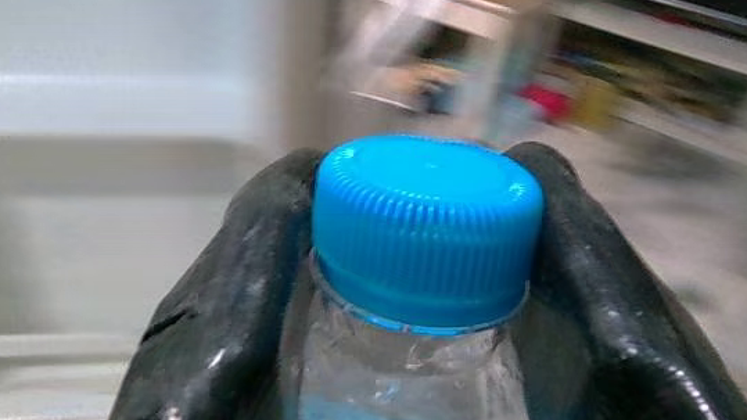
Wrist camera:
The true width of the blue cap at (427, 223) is 0.028 m.
